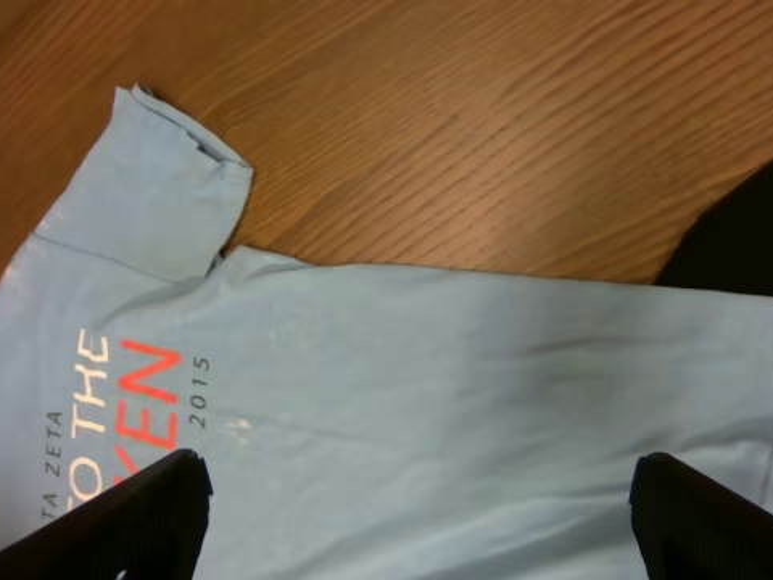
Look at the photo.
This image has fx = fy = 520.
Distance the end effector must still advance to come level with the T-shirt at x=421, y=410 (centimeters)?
24.2 cm
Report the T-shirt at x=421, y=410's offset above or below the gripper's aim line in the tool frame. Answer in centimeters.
down: 17.1 cm
